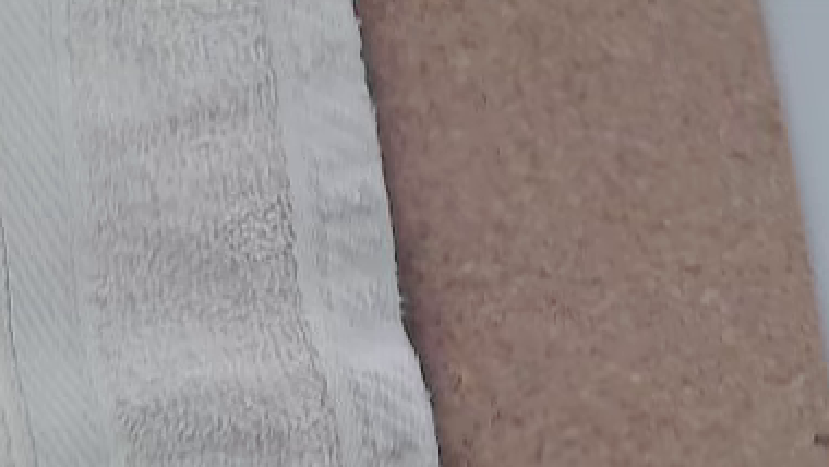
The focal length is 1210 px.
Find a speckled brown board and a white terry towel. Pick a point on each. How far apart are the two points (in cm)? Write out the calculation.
Speckled brown board: pixel (594, 186), depth: about 22.6 cm
White terry towel: pixel (107, 352), depth: about 23.2 cm
Gap across the image: about 10.3 cm
Depth gap = 23.2 - 22.6 = 0.6 cm
Distance = sqrt(gap across the image^2 + depth gap^2) = sqrt(10.3^2 + 0.6^2) = 10.3 cm
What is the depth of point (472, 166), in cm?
22.9
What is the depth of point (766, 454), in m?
0.22
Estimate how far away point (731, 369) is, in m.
0.22
